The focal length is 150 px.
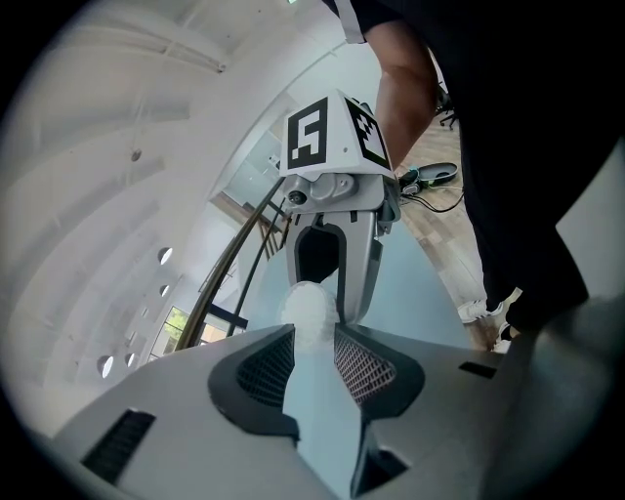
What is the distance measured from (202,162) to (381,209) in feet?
14.339

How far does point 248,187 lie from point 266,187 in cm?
66.3

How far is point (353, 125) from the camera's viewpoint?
0.080 meters

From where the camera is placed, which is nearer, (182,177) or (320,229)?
(320,229)

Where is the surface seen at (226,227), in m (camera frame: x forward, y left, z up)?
(4.450, 2.836, 0.738)

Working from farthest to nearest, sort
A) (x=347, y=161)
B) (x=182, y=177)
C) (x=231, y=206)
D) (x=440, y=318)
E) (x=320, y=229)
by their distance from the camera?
(x=231, y=206) → (x=182, y=177) → (x=440, y=318) → (x=320, y=229) → (x=347, y=161)

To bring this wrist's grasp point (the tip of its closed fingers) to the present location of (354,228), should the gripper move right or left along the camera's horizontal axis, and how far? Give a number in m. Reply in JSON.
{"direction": "right", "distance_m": 0.026}

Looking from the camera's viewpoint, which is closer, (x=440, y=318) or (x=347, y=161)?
(x=347, y=161)

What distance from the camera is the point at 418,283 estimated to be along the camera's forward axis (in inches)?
11.00

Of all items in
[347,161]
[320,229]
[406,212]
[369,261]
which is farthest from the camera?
[406,212]

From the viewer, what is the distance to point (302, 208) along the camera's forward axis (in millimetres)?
146

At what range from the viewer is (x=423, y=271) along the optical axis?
28.5 centimetres

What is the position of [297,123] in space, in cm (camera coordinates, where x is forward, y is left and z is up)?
(10.9, 1.3, 11.3)

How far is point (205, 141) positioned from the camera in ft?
8.203

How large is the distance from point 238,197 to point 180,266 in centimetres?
381.9

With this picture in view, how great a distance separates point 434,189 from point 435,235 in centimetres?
60.9

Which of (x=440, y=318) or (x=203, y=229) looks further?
(x=203, y=229)

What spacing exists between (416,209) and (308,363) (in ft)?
5.618

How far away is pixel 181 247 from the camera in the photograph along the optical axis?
4267 mm

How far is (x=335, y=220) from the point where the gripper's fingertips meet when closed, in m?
0.083

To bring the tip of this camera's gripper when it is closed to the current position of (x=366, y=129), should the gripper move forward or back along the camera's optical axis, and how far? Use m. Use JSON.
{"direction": "back", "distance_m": 0.021}

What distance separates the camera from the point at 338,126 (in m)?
0.083

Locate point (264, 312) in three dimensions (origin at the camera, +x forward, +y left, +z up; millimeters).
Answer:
(675, 235, -313)

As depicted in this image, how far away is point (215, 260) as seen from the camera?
16.872 feet

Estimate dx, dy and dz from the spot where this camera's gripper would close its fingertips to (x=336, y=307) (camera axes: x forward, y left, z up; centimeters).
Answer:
(0.9, -1.2, 0.5)

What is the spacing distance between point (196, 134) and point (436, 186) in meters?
4.546

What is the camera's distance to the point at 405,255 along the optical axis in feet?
1.127
